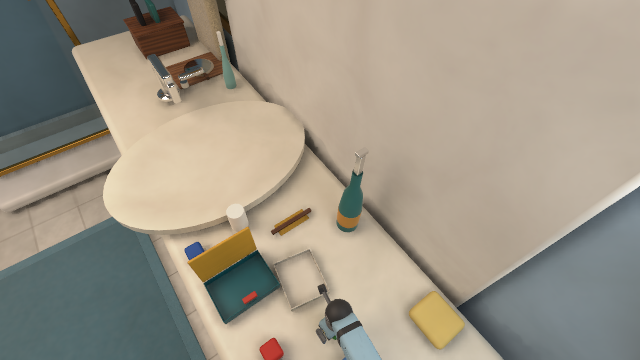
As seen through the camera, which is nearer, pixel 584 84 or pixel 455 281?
pixel 584 84

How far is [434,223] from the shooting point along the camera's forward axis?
1.066 meters

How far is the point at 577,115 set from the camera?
0.566 meters

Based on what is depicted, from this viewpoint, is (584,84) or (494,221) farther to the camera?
(494,221)

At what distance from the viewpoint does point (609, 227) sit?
0.660m

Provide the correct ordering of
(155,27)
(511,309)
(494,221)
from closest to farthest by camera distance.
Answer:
1. (494,221)
2. (511,309)
3. (155,27)

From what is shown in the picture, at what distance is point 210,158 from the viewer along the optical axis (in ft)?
4.799

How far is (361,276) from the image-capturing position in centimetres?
119.4

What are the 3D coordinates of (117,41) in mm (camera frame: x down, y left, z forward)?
(-882, 1290, 2025)

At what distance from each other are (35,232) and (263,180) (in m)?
2.007

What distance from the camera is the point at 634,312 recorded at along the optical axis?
0.702m

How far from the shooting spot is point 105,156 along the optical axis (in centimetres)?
250.9

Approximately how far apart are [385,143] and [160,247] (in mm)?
1847

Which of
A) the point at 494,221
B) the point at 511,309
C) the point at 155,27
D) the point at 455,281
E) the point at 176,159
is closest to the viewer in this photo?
the point at 494,221

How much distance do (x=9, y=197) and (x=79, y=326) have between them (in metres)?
1.151

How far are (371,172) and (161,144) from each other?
98.7 cm

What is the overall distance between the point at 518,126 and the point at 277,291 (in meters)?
0.910

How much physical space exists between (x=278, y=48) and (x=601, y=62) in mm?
1159

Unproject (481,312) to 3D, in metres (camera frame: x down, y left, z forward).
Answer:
(0.489, -0.596, 1.173)

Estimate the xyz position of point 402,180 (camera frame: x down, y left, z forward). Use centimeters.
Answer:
(0.2, -28.5, 110.0)

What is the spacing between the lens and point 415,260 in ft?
4.234

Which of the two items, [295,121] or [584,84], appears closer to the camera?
[584,84]

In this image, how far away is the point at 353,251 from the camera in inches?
49.26
